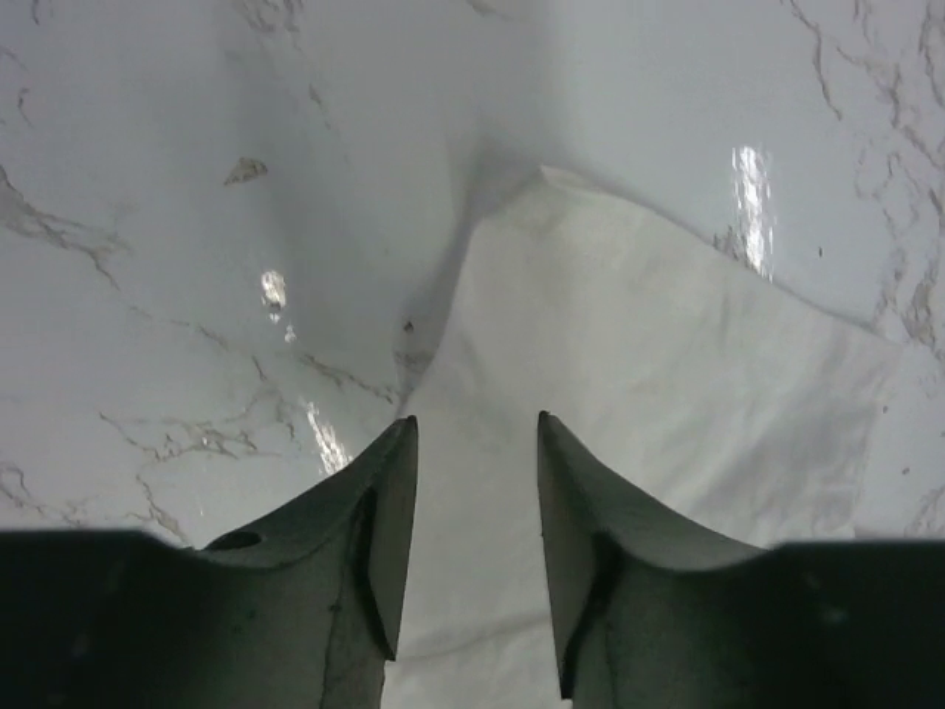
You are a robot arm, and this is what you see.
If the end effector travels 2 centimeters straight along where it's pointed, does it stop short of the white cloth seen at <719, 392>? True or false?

True

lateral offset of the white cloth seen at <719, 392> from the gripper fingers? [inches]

right: 3.5

